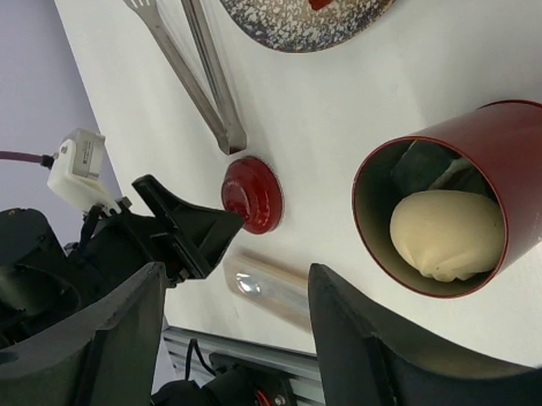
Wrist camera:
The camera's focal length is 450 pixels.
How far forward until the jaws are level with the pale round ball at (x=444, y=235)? 0.052 meters
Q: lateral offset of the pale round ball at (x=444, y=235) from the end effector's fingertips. 0.101 meters to the right
